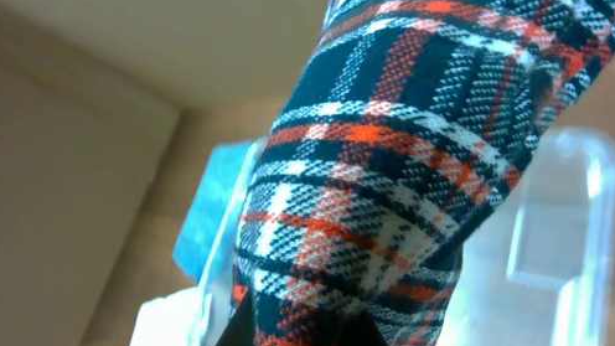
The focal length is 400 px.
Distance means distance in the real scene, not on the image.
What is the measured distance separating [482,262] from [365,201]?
0.390 m

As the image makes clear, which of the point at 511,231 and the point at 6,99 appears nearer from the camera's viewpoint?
the point at 511,231

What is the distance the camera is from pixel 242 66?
704 mm

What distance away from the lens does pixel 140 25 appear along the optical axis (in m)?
0.671

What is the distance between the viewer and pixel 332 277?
0.230 feet

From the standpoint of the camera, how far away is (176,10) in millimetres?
587

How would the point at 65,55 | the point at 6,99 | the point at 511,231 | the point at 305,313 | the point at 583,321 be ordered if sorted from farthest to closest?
the point at 65,55, the point at 6,99, the point at 511,231, the point at 583,321, the point at 305,313

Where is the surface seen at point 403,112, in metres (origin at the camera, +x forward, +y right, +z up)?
(0.075, 0.018, 0.011)

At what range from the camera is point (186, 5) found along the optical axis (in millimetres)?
567

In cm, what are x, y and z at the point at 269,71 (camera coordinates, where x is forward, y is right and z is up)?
(68.8, -6.5, 17.5)

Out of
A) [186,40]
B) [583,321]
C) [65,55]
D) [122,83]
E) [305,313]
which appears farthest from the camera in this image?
[122,83]

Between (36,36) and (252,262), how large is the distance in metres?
0.980

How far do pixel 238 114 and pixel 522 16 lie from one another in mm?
799

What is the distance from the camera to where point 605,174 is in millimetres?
371

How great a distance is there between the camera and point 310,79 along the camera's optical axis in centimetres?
9.1

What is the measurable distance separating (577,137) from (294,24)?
0.355 m

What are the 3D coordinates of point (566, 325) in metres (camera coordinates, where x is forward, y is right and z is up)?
(0.347, 0.222, -0.131)

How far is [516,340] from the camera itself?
1.203ft

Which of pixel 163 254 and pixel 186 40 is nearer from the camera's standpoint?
pixel 186 40

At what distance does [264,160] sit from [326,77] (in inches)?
0.88

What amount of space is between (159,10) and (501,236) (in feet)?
1.837

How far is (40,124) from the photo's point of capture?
841 mm

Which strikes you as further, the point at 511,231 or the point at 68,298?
the point at 68,298
